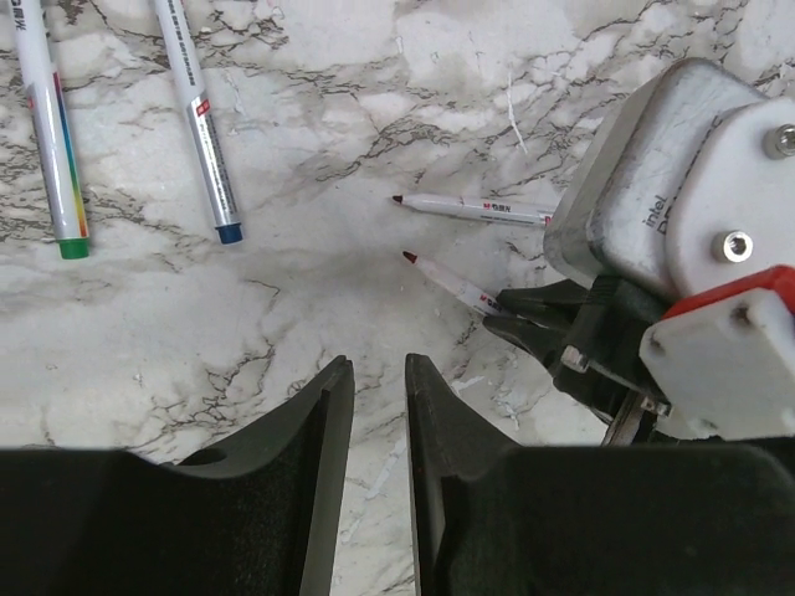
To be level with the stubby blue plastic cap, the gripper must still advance 67mm.
